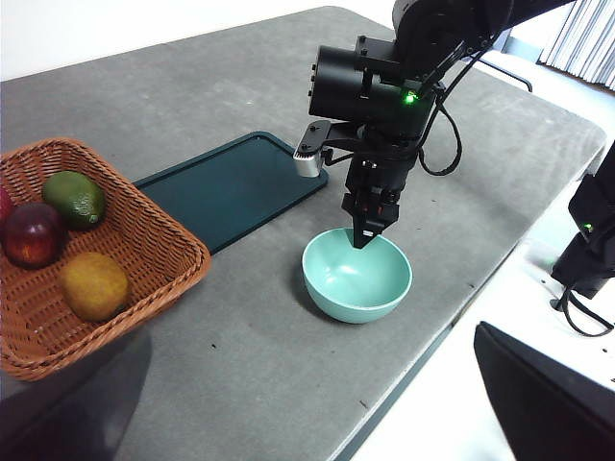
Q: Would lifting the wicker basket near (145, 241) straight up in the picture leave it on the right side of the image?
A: no
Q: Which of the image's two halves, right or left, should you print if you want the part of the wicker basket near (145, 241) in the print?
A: left
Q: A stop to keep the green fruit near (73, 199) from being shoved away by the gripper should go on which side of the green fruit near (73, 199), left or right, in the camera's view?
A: left
